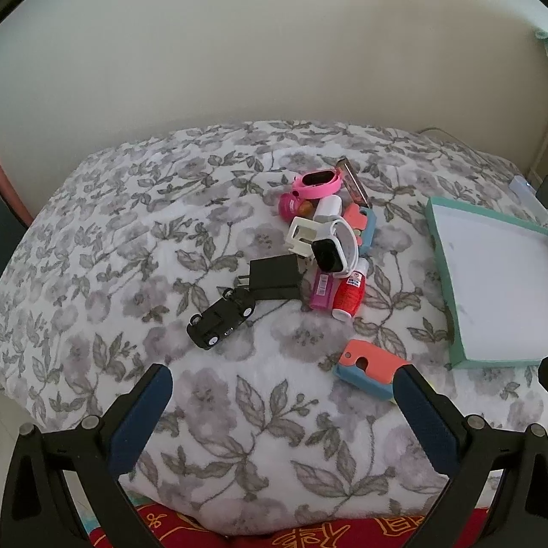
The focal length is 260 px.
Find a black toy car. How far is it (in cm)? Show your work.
Position in the image: (217, 322)
Edge pixels: (192, 340), (250, 293)
Size in pixels = √((250 - 192)² + (340 - 293)²) = 75 px
Actual size ≈ 7.4 cm
Depth = focal length · actual size / size in pixels = 260 · 7.4 / 75 = 25.7 cm
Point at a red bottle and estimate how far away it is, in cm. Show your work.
Position in the image: (351, 288)
Edge pixels: (339, 284), (364, 293)
Size in pixels = √((364 - 339)² + (293 - 284)²) = 27 px
Actual size ≈ 2.7 cm
Depth = focal length · actual size / size in pixels = 260 · 2.7 / 27 = 26.0 cm
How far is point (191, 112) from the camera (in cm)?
53.0
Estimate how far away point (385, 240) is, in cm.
31.1
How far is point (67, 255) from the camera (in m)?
0.362
